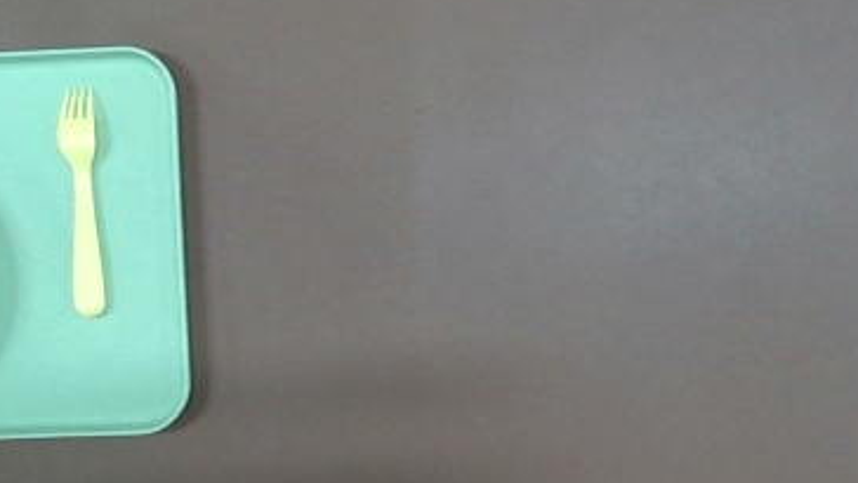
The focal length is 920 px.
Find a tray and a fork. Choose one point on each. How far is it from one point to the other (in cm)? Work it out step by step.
Tray: pixel (41, 371), depth ≈ 63.0 cm
Fork: pixel (76, 114), depth ≈ 62.6 cm
Difference across the image ≈ 18.0 cm
Depth difference = 63.0 - 62.6 = 0.4 cm
Distance = √(difference across the image² + depth difference²) = √(18.0² + 0.4²) = 18.0 cm
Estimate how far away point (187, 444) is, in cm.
63.2
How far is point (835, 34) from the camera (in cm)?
61.5
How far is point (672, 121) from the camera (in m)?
0.619
